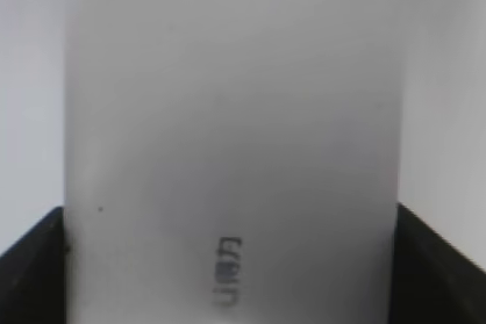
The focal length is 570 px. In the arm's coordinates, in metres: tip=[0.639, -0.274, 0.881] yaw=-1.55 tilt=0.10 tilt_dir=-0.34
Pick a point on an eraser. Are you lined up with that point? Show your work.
Eraser: pixel (234, 157)
Where the gripper would land: (225, 242)
Error right in the image ≈ 0.001 m
Error up in the image ≈ 0.025 m
Image right, in the arm's axes = (cos(yaw), sin(yaw)) = (cos(-1.55), sin(-1.55)) = (0.021, -1.000)
Image up, in the arm's axes = (-sin(yaw), cos(yaw)) = (1.000, 0.021)
Move = error right × image right + error up × image up = 0.001 × (0.021, -1.000) + 0.025 × (1.000, 0.021) = (0.025, 0.000) m
New position = tip + move = (0.639, -0.274) + (0.025, 0.000) = (0.664, -0.274) m
Distance to move = √(0.025² + 0.000²) = 0.025 m
Lined up (within 0.02 m)? 0.025 ≥ 0.02, so no
